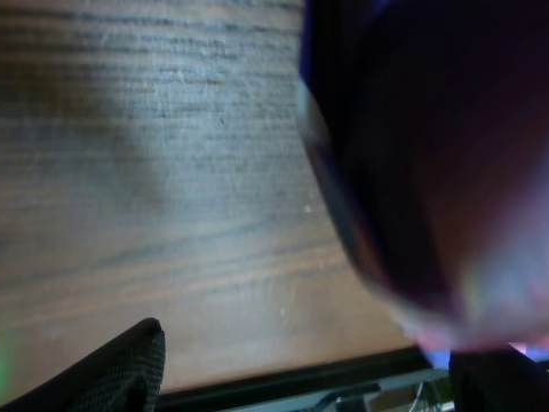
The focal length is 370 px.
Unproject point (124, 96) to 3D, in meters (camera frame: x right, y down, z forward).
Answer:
(-0.028, -0.021, 0.072)

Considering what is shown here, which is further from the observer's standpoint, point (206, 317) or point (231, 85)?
point (206, 317)

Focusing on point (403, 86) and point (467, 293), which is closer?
point (403, 86)

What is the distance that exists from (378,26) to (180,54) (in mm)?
35

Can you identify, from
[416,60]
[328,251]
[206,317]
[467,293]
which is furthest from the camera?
[206,317]

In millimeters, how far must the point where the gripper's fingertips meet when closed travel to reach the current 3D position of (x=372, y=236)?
33

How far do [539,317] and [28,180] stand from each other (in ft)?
0.433

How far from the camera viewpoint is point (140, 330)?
0.282ft

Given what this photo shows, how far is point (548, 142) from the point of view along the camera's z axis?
7.5 cm

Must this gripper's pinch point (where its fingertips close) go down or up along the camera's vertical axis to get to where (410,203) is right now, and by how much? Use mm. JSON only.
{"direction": "up", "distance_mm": 35}

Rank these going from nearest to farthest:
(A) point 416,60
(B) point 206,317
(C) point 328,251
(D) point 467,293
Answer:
1. (A) point 416,60
2. (D) point 467,293
3. (C) point 328,251
4. (B) point 206,317

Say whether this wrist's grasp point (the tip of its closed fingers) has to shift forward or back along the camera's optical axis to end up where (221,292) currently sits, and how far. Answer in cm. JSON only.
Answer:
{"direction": "forward", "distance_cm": 5.3}

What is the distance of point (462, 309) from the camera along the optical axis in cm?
9.7

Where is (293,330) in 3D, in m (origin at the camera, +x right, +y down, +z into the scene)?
(0.010, 0.067, 0.199)

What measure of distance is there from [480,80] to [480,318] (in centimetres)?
6.3

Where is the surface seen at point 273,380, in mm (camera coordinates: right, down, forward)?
(0, 122, 258)

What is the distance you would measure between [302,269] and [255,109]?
0.080 meters

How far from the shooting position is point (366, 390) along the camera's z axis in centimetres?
26.6

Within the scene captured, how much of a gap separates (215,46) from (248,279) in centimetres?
9.5

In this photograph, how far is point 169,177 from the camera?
0.092 meters

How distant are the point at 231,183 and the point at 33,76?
1.83 inches

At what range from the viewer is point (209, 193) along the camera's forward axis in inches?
3.92

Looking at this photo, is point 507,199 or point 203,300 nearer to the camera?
point 507,199

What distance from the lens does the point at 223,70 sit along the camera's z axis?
0.233 ft

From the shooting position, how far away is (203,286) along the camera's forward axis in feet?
0.461

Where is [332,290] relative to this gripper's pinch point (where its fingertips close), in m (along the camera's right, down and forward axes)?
(0.021, 0.004, 0.071)

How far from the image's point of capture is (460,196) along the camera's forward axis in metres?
0.083
